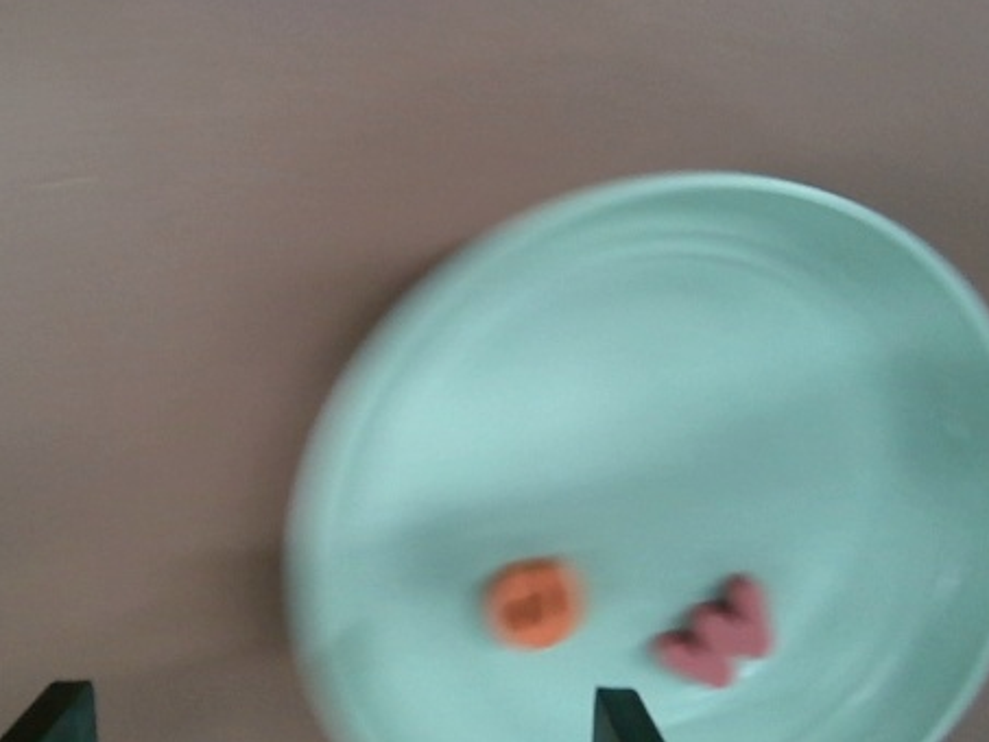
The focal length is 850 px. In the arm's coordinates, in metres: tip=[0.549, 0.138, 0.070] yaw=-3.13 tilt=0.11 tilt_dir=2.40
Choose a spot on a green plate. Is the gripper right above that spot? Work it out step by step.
Green plate: at (680, 383)
Where the gripper would land: (346, 588)
Error right in the image ~ 0.094 m
Error up in the image ~ 0.049 m
Image right, in the arm's axes = (cos(yaw), sin(yaw)) = (cos(-3.13), sin(-3.13)) = (-1.000, -0.012)
Image up, in the arm's axes = (-sin(yaw), cos(yaw)) = (0.012, -1.000)
Move = error right * image right + error up * image up = 0.094 * (-1.000, -0.012) + 0.049 * (0.012, -1.000) = (-0.093, -0.050) m
New position = tip + move = (0.549, 0.138) + (-0.093, -0.050) = (0.456, 0.088) m
Distance to move = sqrt((-0.093)**2 + (-0.050)**2) = 0.106 m
Lined up (within 0.02 m)? 0.106 >= 0.02, so no
